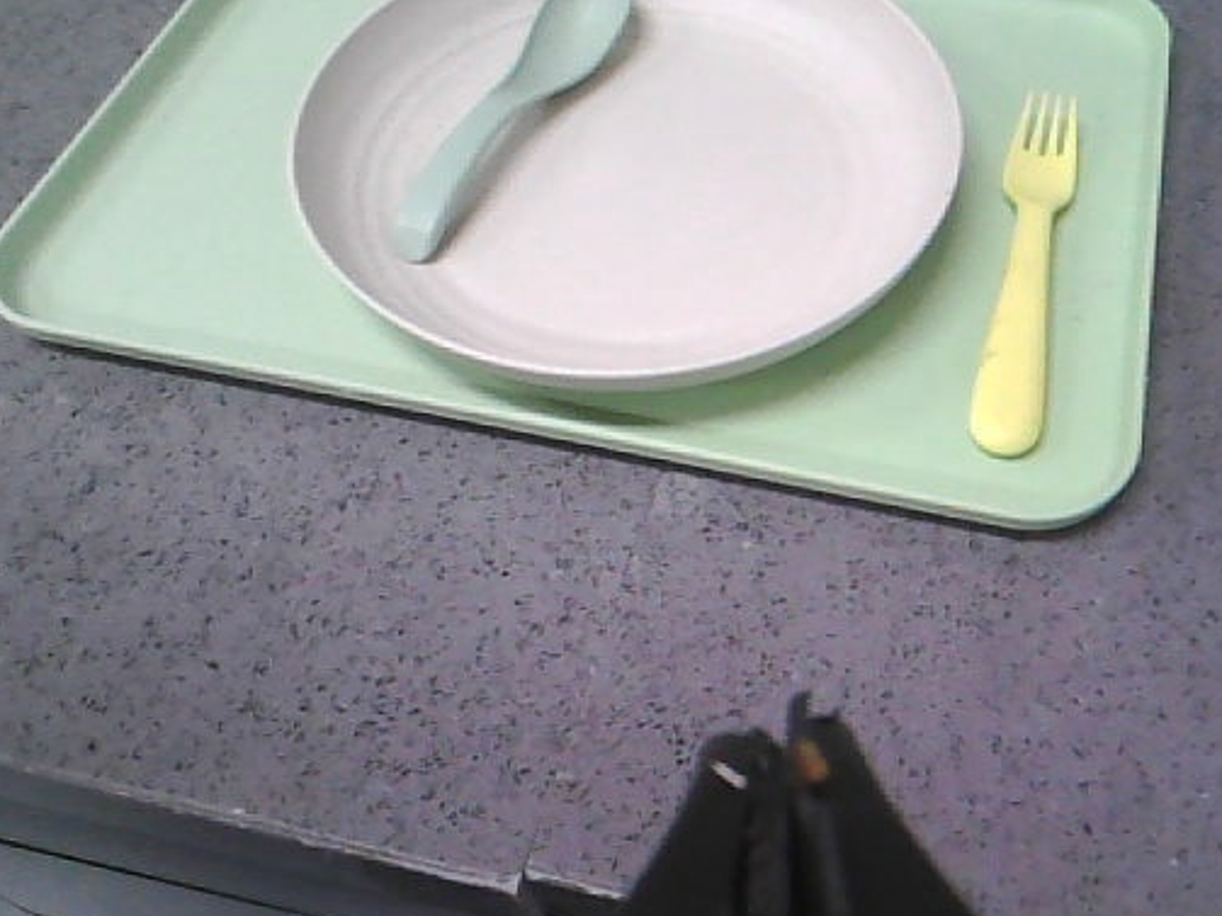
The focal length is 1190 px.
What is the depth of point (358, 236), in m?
0.39
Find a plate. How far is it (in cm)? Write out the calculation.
Position in the image: (700, 212)
Edges: (292, 164), (958, 164)
Size in the image = 958 - 292 = 666 px
Physical size ≈ 21.7 cm
Depth = focal length · physical size / size in the image = 1190 · 21.7 / 666 = 38.8 cm
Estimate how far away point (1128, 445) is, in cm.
35.5
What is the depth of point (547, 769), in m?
0.31
